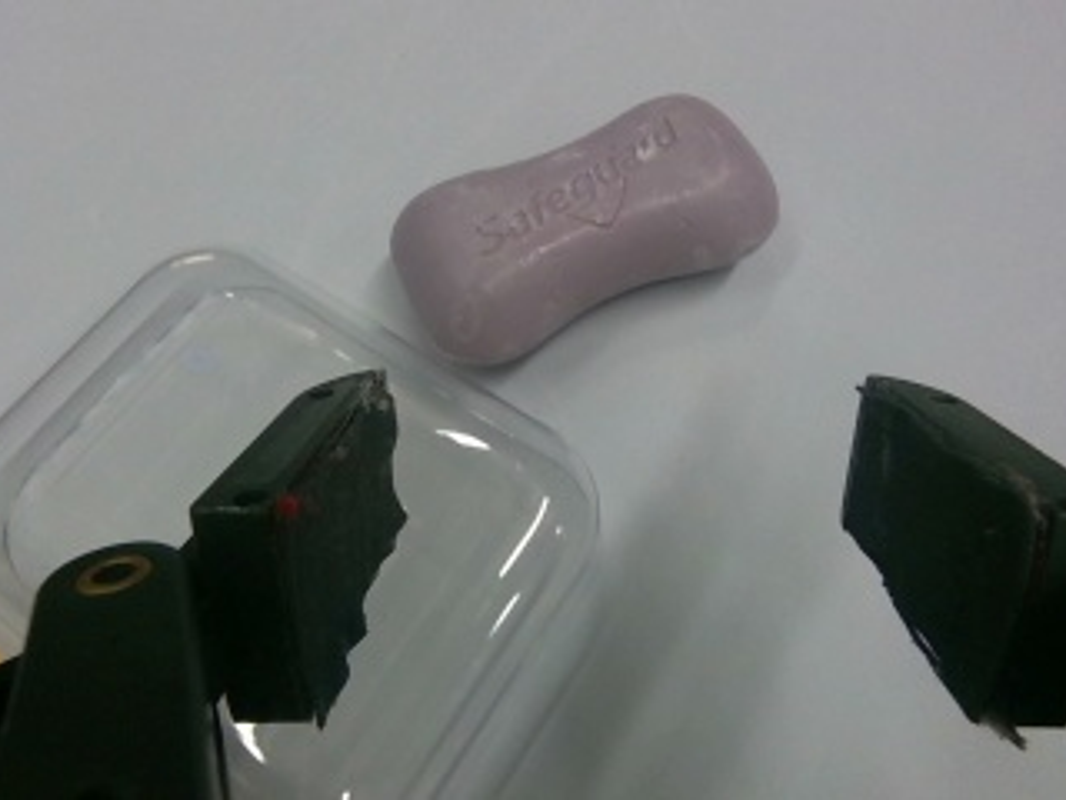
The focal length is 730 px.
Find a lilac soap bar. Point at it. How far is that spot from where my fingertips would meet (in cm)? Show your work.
Where the fingertips would meet: at (618, 448), depth ≈ 11.4 cm
Lilac soap bar: at (641, 208), depth ≈ 16.9 cm
Forward = object depth - fingertip depth = 16.9 - 11.4 = 5.5 cm
Right of the fingertips ≈ 1.0 cm
Down from the fingertips ≈ -5.2 cm
Distance = √(forward² + right² + down²) = √(5.5² + 1.0² + (-5.2)²) = 7.6 cm
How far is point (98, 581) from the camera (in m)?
0.07
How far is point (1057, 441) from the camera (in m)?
0.17
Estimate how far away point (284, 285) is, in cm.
20.1
